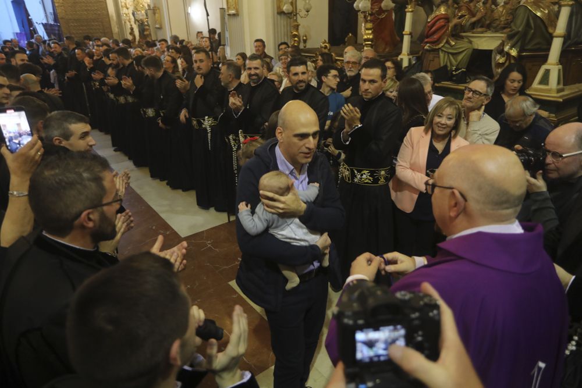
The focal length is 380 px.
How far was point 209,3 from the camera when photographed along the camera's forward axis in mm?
13758

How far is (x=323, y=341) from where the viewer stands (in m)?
3.12

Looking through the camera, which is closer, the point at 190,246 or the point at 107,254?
the point at 107,254

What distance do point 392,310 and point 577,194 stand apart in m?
1.98

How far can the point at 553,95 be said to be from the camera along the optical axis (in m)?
6.04

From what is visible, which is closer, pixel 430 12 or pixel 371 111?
pixel 371 111

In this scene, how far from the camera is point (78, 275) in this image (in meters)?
1.45

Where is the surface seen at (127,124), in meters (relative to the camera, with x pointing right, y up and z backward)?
(-3.09, 1.31, -7.17)

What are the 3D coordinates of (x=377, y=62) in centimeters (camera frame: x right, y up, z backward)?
(77, 117, -338)

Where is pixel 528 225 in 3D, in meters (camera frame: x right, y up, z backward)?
(0.90, -0.12, -1.44)

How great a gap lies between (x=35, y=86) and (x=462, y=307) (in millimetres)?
6359

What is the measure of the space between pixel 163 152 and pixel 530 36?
660 centimetres

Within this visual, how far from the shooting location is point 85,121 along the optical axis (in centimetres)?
294

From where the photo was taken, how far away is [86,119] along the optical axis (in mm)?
2945

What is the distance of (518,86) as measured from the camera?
4.56 meters

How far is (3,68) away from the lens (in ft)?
16.8

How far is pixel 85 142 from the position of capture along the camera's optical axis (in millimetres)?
2912

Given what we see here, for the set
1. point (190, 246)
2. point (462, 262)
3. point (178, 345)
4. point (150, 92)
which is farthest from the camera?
point (150, 92)

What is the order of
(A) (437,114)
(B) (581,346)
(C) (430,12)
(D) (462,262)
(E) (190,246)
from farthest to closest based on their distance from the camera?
(C) (430,12)
(E) (190,246)
(A) (437,114)
(B) (581,346)
(D) (462,262)

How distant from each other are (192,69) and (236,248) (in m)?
3.94

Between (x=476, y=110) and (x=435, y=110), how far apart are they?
3.37ft

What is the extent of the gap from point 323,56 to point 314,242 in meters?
6.01

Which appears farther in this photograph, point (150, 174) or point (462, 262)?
point (150, 174)
